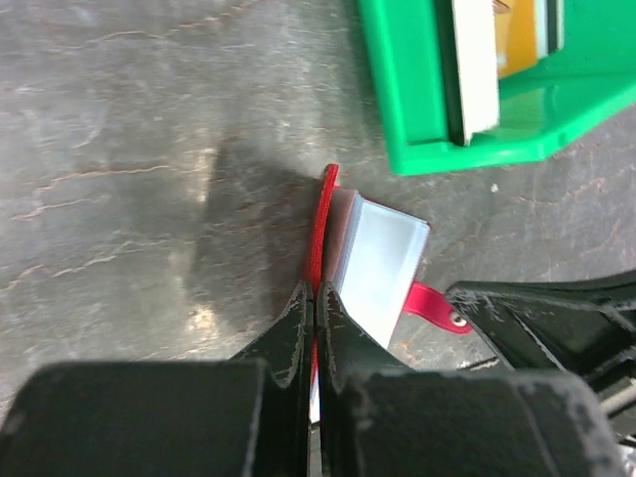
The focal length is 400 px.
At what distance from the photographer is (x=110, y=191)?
16.1cm

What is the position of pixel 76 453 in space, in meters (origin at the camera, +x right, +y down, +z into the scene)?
(-0.018, 0.016, 0.029)

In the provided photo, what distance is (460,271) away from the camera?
29.4cm

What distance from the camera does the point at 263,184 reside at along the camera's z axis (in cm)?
19.5

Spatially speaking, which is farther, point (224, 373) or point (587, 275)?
point (587, 275)

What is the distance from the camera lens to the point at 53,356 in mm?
166

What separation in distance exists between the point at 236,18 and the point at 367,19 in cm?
5.6

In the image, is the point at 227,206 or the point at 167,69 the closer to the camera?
the point at 167,69

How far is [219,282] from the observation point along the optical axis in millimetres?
196

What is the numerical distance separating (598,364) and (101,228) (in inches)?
9.53

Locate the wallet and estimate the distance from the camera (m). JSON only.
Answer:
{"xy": [322, 220], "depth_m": 0.143}

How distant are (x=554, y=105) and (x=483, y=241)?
0.12 meters

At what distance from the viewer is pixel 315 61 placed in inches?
7.59

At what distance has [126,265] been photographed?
0.564 ft

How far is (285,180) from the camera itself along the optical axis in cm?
20.0

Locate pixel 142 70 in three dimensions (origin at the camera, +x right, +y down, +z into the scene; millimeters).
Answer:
(-68, -66, 156)

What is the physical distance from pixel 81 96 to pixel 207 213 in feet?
0.22

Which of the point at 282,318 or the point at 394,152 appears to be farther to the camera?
the point at 394,152
